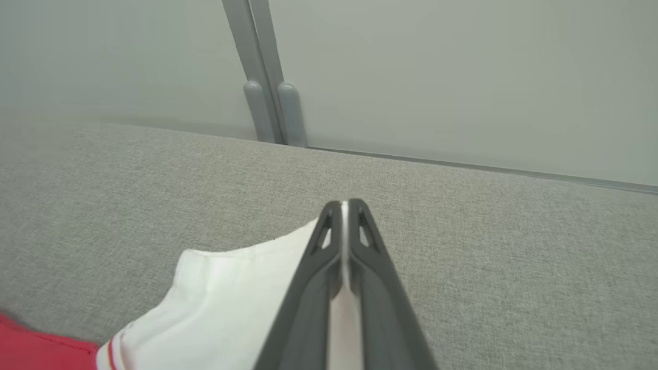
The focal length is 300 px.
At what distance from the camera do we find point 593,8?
0.367m

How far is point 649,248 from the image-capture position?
195mm

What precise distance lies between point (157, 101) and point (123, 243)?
0.556 meters

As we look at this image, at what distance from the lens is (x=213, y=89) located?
0.606 m

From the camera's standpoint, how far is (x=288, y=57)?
520 millimetres

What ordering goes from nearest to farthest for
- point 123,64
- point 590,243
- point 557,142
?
point 590,243
point 557,142
point 123,64

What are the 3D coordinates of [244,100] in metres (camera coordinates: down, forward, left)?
(-0.173, 0.611, 0.171)

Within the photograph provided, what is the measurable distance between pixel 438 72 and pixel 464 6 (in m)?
0.101

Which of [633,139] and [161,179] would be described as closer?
[161,179]

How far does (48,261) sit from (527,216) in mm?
341

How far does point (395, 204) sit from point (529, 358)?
0.121m

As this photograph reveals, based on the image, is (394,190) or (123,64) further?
(123,64)

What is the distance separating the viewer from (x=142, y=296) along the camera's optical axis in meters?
0.183

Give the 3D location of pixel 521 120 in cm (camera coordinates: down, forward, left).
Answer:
(-11.4, 51.4, -33.8)

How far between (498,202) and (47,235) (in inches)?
13.33

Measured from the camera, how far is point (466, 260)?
193mm

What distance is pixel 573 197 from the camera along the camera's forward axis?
0.758ft

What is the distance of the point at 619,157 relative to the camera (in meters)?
0.525

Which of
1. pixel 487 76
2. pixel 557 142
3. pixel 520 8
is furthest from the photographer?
pixel 557 142

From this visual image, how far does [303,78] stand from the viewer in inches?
21.52

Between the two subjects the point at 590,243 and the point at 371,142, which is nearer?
the point at 590,243

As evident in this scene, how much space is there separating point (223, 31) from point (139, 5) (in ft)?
0.482

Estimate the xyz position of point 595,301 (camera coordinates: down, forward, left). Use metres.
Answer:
(0.070, 0.172, -0.160)
